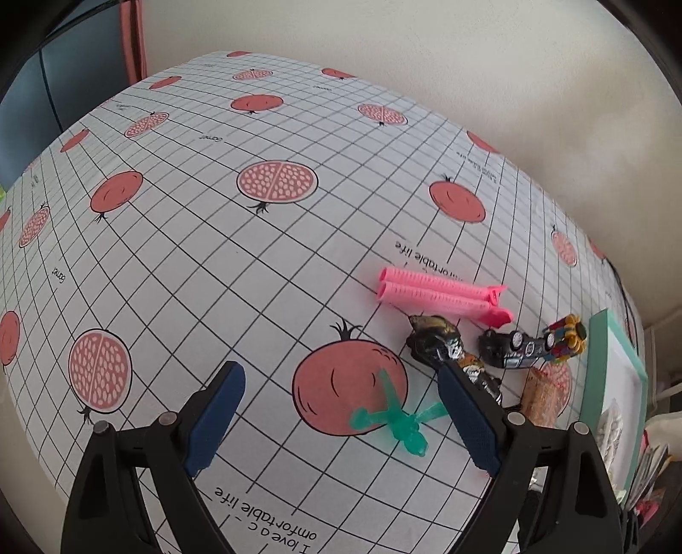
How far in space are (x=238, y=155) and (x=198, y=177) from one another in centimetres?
4.7

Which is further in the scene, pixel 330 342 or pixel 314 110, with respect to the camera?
pixel 314 110

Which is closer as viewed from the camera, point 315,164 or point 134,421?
point 134,421

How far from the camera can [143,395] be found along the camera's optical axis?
4.81 inches

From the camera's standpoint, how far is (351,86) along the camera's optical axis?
0.339 m

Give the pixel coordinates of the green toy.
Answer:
(394, 420)

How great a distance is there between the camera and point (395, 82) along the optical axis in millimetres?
380

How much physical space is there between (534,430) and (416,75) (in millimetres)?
545

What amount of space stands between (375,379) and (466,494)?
11.5 centimetres

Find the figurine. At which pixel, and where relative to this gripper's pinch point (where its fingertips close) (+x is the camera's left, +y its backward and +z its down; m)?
[439,343], offset (-0.057, -0.011, -0.006)

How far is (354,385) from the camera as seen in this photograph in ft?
0.501

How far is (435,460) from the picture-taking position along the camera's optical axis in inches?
5.46

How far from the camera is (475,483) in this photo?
0.133 meters

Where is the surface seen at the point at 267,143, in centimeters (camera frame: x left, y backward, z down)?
(7.6, -23.4, -15.7)

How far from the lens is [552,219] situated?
0.957 feet

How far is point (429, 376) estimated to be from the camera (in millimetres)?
163

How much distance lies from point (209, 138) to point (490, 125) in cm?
45.6

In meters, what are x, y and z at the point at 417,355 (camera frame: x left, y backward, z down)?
(-0.049, -0.159, 0.039)
